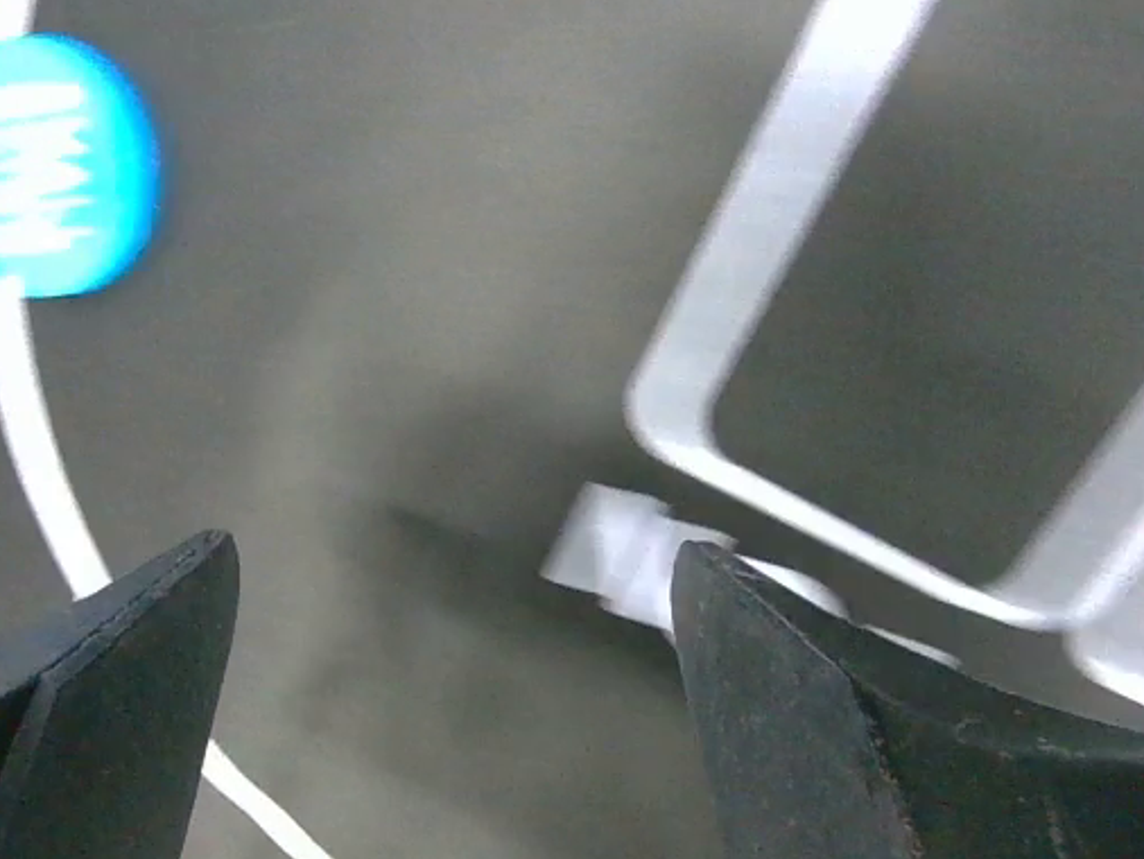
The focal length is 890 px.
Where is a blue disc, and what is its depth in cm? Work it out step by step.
Pixel: (37, 152)
Opposite edges: (13, 38), (65, 295)
Size in pixels = √((65 − 13)² + (295 − 38)²) = 262 px
Real size ≈ 5.0 cm
Distance from the camera = focal length × real size ÷ size in pixels = 890 × 5.0 ÷ 262 = 17.0 cm
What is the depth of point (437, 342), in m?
0.166
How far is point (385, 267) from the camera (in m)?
0.165
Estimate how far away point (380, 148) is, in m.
0.160
